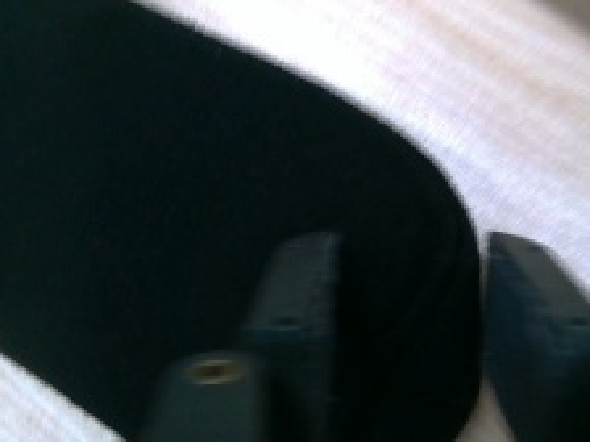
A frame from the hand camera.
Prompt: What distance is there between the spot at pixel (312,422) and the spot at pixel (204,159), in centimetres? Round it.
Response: About 6 centimetres

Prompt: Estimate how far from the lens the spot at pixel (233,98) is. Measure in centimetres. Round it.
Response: About 12 centimetres

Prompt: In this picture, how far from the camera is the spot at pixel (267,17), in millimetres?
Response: About 134 millimetres

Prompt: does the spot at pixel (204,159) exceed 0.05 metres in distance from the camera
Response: Yes

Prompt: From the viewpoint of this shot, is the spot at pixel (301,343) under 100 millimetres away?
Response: Yes

